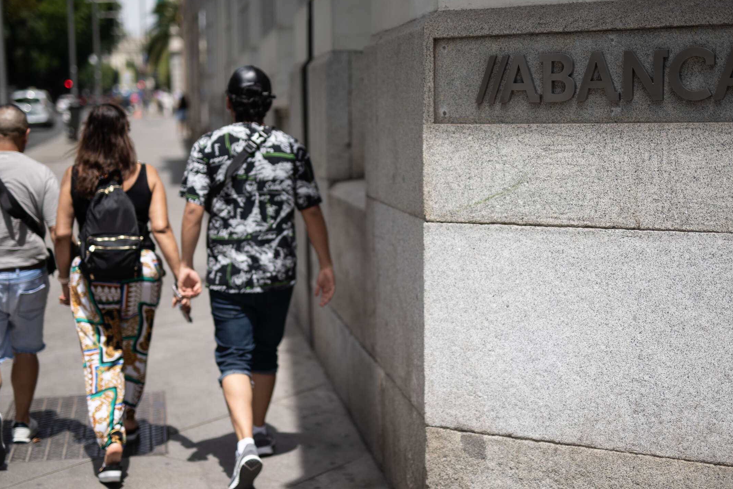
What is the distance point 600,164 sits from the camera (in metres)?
3.21

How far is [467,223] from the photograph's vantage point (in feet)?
11.2

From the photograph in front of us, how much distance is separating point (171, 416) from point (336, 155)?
2.13 metres

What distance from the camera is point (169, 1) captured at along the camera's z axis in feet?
218

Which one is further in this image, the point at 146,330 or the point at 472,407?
the point at 146,330

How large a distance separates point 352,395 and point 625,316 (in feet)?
8.20

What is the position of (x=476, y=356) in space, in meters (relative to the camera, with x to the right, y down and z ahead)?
(0.43, 0.44, 3.46)

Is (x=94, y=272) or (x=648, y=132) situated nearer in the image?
(x=648, y=132)

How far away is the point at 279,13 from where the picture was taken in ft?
30.9

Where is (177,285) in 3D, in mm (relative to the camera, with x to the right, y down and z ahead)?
(-933, 201, 4392)

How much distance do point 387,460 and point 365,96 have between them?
75.8 inches

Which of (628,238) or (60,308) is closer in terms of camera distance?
(628,238)

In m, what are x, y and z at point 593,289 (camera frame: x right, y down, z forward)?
(0.83, 0.17, 3.25)

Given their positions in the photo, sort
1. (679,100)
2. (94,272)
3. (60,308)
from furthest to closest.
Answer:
(60,308), (94,272), (679,100)

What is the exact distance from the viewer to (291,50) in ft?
31.4

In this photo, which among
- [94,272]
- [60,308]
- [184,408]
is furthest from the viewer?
[60,308]

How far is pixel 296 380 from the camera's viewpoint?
6355 mm

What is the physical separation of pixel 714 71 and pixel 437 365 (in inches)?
58.1

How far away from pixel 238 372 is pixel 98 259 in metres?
0.88

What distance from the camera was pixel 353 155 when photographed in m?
6.35

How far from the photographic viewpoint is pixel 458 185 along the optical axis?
134 inches

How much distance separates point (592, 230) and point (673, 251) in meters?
0.29

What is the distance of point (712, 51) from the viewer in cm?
300
